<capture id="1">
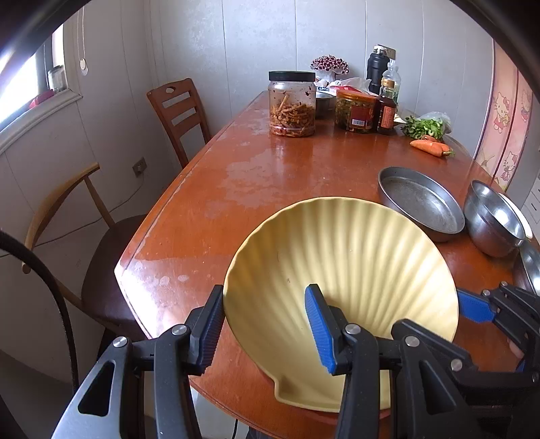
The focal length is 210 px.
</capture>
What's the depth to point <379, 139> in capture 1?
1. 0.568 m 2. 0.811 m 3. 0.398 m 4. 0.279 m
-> 3
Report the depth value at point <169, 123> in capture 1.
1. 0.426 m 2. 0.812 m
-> 2
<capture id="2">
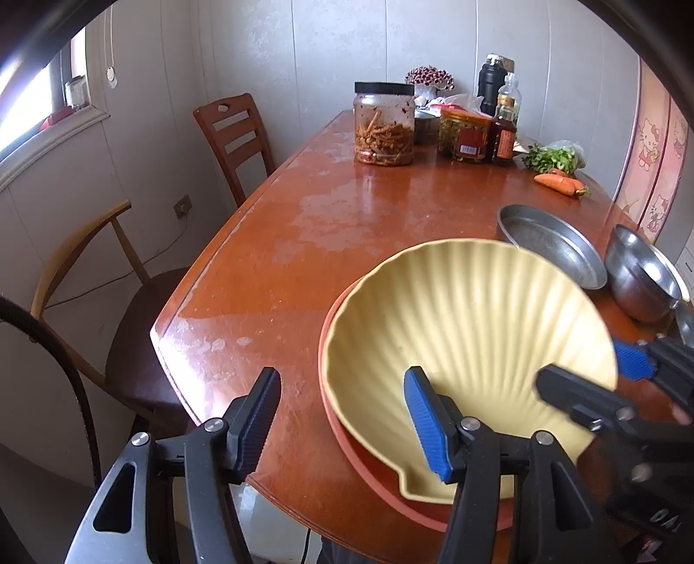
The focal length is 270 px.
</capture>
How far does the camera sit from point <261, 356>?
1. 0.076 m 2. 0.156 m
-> 2
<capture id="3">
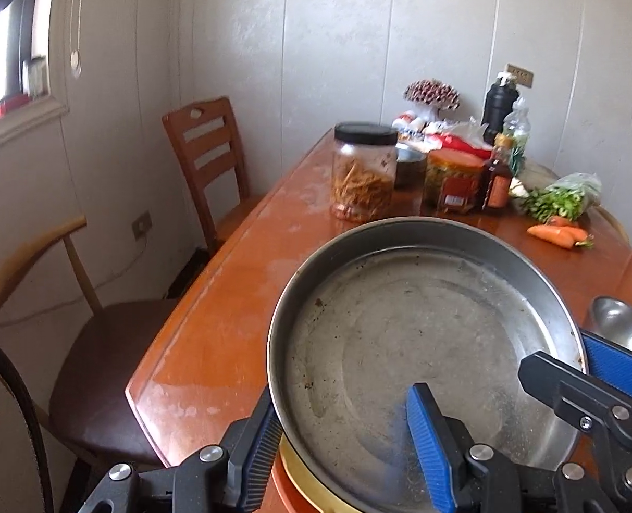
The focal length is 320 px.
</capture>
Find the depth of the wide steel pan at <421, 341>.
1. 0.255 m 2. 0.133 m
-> 2
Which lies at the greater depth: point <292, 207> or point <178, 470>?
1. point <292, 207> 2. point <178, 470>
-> 1
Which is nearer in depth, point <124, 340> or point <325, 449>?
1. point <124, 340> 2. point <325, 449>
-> 2
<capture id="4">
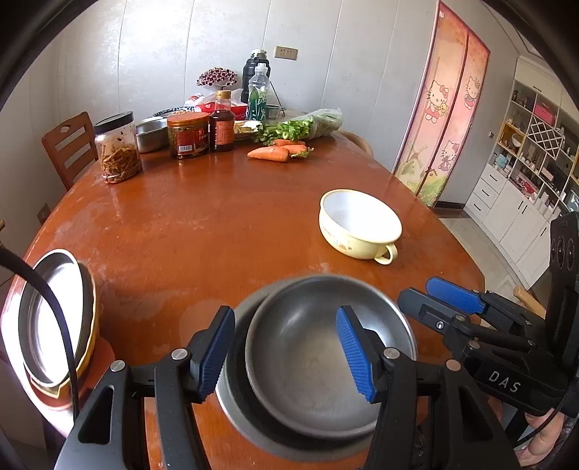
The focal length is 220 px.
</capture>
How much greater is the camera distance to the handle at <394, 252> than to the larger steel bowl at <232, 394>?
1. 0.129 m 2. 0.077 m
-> 1
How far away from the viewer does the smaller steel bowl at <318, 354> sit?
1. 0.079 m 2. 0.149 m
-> 2
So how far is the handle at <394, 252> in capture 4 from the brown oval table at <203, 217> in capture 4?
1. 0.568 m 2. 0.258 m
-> 2
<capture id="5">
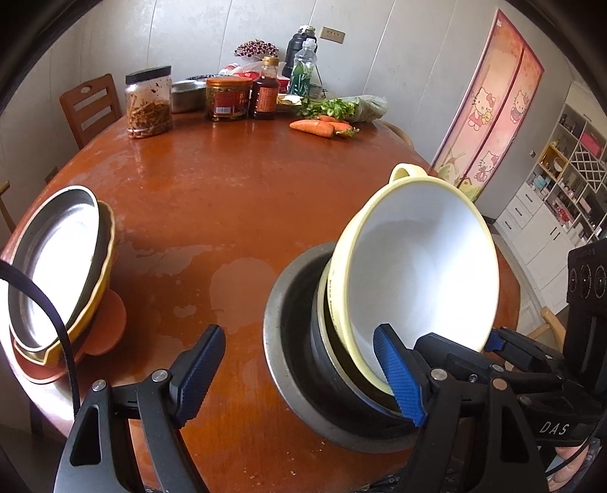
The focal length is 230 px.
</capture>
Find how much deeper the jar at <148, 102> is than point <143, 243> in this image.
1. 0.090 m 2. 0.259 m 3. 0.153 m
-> 1
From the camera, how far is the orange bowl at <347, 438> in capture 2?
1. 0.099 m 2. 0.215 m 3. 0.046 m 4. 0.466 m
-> 1
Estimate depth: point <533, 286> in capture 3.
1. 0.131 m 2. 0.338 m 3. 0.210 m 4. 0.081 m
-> 1
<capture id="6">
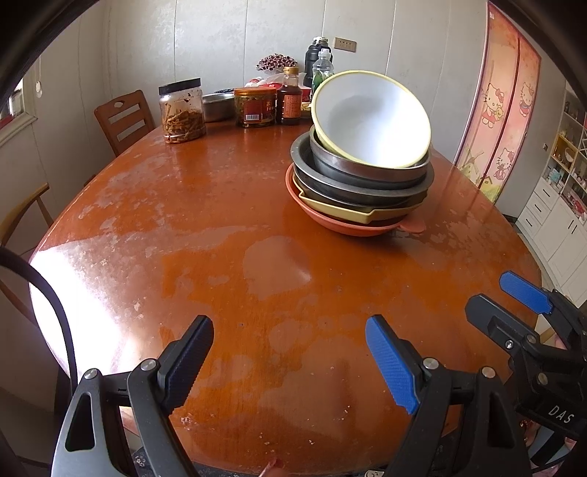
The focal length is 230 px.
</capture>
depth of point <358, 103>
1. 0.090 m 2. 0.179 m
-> 2
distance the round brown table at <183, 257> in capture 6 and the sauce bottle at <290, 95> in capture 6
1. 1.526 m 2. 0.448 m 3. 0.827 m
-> 2
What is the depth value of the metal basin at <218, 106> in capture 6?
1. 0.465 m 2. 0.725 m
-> 1
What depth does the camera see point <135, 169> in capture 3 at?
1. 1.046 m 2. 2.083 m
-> 1
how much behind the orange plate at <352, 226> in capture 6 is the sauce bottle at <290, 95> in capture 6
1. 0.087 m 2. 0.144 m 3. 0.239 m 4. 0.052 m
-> 3
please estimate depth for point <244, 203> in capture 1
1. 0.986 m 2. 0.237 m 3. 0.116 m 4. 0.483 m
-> 2
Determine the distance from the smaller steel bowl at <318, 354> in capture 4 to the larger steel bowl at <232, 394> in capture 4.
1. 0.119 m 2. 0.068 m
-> 2
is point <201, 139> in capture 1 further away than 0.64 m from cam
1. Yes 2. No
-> 1
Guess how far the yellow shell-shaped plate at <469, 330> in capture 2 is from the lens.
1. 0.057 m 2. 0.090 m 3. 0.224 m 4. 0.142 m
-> 4
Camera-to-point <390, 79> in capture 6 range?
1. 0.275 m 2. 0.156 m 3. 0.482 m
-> 2
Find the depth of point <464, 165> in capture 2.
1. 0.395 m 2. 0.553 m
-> 1
